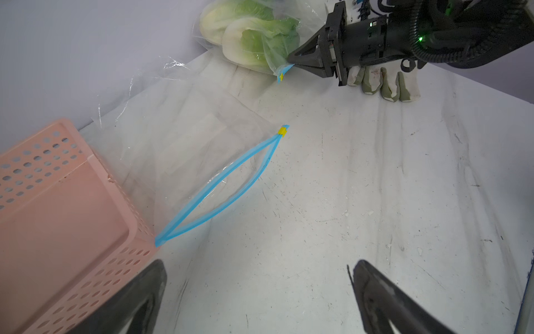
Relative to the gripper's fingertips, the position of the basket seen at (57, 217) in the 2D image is higher.
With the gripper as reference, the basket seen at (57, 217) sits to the left.
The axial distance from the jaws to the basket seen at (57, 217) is 17.8 centimetres.
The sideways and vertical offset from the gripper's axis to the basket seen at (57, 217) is 34.0 centimetres left and 12.5 centimetres down.
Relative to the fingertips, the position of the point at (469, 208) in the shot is higher.
